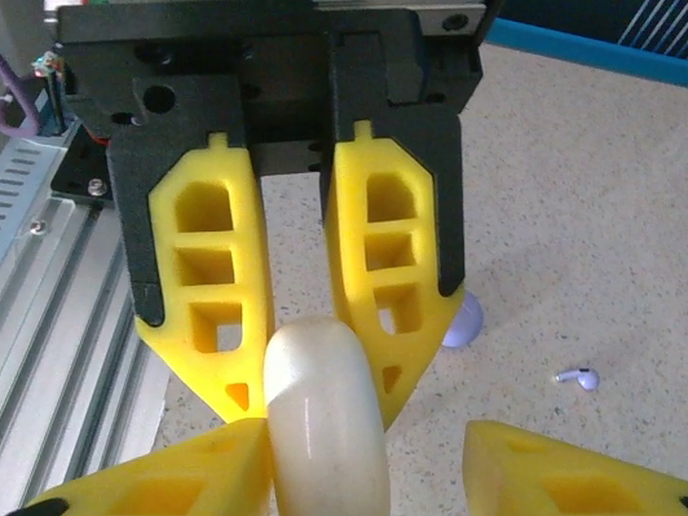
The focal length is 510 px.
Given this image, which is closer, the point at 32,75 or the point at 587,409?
the point at 587,409

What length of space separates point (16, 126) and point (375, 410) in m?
0.464

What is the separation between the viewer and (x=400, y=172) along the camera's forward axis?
102 mm

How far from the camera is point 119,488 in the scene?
0.068 m

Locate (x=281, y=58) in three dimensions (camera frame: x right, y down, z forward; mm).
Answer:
(-13, -42, 106)

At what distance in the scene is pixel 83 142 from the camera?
41.9 cm

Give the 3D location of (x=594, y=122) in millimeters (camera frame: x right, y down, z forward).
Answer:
(291, -158, 575)

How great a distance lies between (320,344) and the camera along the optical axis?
9.2 centimetres

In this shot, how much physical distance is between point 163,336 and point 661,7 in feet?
2.628

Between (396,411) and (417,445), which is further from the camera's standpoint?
(417,445)

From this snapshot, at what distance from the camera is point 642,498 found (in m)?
0.061

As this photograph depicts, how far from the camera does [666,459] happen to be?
0.365 metres

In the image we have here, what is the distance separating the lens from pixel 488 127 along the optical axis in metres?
0.536

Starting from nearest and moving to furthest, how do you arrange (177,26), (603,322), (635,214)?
(177,26), (603,322), (635,214)

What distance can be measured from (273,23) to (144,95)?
0.094 ft

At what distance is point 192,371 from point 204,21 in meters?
0.068

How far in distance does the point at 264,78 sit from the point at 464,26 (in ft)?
0.157

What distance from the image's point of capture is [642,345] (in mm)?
417

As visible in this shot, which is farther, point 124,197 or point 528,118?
point 528,118

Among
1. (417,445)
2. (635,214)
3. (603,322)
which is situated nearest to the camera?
(417,445)

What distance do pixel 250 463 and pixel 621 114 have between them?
25.90 inches

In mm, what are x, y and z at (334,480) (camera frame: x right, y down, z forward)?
(-2, 35, 80)

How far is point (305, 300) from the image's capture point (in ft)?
1.271
